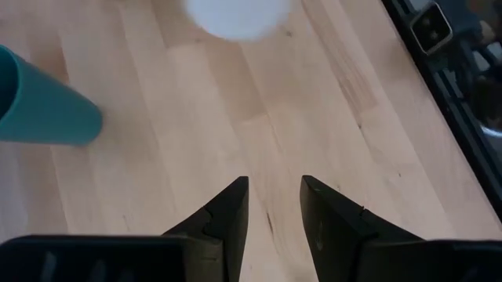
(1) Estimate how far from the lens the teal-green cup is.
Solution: Roughly 240 mm.
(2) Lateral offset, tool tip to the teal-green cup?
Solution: Best guess: 205 mm to the left.
